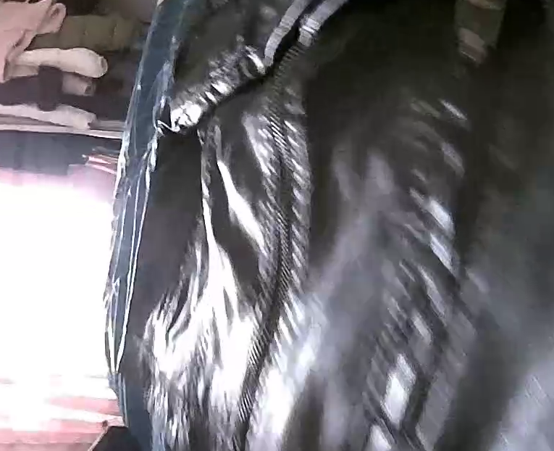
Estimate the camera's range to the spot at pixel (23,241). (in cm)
Maybe 193.9 centimetres.
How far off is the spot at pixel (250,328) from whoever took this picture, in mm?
Somewhere near 195 millimetres.
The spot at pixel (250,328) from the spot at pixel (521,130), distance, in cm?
Somewhere around 14.3 centimetres.
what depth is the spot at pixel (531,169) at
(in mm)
86 millimetres from the camera.
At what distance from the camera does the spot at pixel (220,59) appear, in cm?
Estimated at 31.6 centimetres.
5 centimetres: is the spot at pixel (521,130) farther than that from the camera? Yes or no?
yes
